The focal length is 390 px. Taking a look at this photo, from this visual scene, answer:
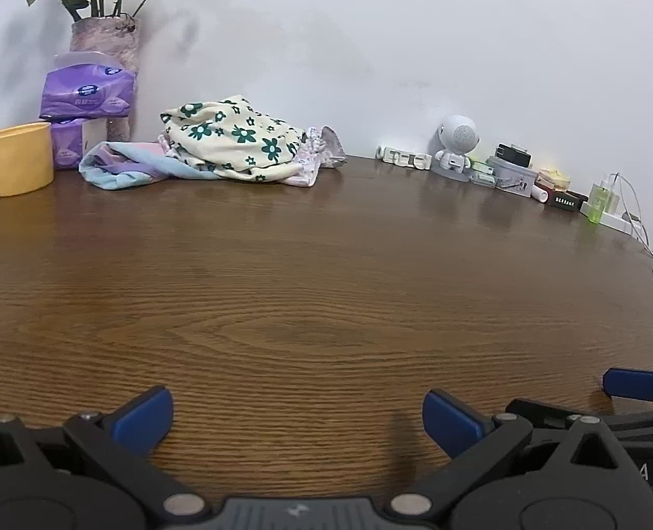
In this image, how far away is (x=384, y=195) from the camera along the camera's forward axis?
50.2 centimetres

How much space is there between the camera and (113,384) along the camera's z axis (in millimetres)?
152

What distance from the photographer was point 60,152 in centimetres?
42.3

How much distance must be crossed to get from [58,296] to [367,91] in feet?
2.184

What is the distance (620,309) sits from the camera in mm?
335

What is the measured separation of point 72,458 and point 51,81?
1.726ft

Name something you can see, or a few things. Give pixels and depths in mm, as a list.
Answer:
- yellow mug (11, 159): 325 mm
- white robot-shaped speaker (455, 144): 716 mm
- brown wooden table (299, 299): 244 mm

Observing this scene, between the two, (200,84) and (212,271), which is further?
(200,84)

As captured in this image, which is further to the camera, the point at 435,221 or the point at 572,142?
the point at 572,142

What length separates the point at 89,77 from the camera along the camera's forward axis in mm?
417

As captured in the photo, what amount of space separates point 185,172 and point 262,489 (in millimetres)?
394

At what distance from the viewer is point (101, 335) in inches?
7.06

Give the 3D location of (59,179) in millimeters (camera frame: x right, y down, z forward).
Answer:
(-338, -119, 403)

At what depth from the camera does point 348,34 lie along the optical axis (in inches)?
25.38

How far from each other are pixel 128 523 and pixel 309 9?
2.519ft

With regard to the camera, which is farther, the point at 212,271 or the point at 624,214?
the point at 624,214

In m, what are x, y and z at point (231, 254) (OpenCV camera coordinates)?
(-0.071, -0.008, 0.283)

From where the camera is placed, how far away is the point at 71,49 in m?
0.466
